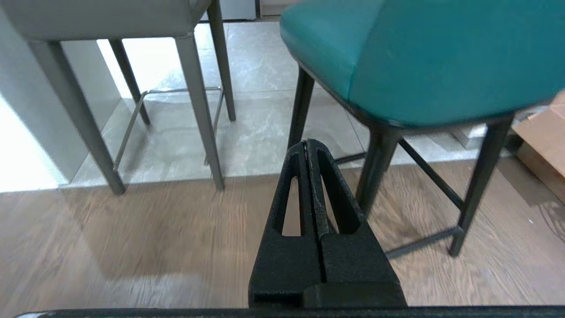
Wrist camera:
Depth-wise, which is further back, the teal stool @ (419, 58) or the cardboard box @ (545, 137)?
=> cardboard box
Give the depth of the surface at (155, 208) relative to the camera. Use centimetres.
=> 94.5
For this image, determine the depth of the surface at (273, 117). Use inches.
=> 52.3
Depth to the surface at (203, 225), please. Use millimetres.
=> 900
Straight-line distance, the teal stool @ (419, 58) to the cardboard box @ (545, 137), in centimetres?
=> 97.3
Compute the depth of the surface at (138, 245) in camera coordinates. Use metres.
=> 0.846
